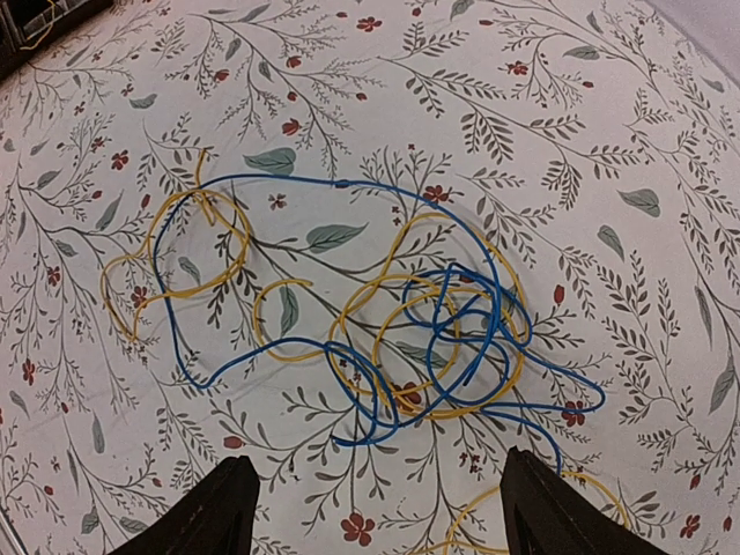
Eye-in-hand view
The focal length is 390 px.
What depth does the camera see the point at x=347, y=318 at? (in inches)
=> 7.8 inches
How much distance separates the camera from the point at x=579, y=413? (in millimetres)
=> 178 millimetres
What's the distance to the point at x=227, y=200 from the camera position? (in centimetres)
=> 21.4 centimetres
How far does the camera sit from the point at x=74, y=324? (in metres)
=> 0.208 metres
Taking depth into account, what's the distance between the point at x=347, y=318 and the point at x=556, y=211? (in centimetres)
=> 12.9 centimetres
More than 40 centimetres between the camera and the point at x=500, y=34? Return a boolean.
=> False
